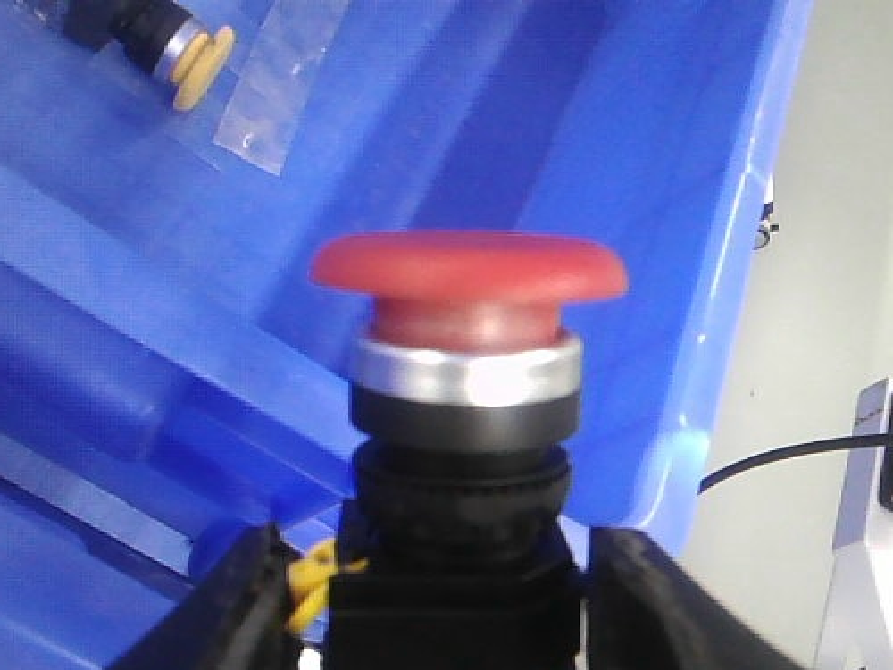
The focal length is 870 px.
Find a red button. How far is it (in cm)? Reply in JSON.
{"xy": [481, 293], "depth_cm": 9.2}
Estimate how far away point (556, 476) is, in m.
0.110
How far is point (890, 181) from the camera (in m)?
1.883
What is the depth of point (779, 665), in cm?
8.2
